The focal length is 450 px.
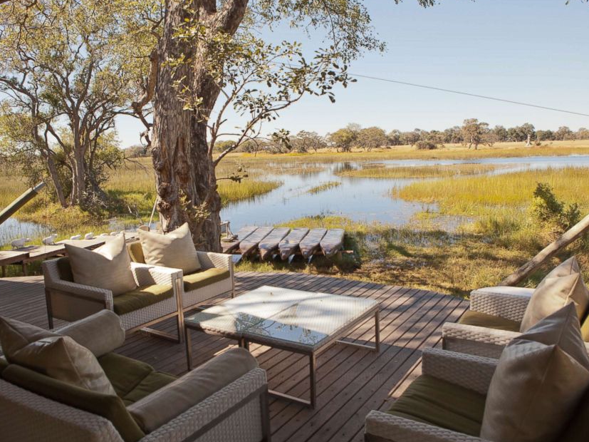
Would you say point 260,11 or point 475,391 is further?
point 260,11

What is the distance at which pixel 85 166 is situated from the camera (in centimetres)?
1577

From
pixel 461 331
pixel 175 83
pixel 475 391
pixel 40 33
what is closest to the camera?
pixel 475 391

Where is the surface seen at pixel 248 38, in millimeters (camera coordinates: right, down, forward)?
(-546, -2157, 5336)

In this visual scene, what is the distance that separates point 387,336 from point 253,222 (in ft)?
30.0

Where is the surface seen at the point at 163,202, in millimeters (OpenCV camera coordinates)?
(-1528, -212, 5297)

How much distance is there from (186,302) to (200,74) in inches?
112

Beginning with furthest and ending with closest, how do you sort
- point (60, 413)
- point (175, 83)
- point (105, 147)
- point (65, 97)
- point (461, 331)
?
point (105, 147), point (65, 97), point (175, 83), point (461, 331), point (60, 413)

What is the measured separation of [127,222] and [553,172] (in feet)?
44.6

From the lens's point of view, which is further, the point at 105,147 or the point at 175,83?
the point at 105,147

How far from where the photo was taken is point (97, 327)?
235 cm

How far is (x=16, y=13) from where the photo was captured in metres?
7.62

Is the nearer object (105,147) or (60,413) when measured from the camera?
(60,413)

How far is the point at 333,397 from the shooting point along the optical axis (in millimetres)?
2658

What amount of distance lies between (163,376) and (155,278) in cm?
162

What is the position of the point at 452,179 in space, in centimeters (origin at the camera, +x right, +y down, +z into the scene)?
(573, -151, 1640)

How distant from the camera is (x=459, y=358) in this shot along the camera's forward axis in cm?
198

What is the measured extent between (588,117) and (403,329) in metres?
11.6

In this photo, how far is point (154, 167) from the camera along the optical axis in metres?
5.22

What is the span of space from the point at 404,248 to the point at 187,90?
479 cm

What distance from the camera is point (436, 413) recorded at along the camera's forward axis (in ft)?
5.71

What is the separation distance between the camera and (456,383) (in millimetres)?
1979

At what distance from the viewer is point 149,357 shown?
328 cm
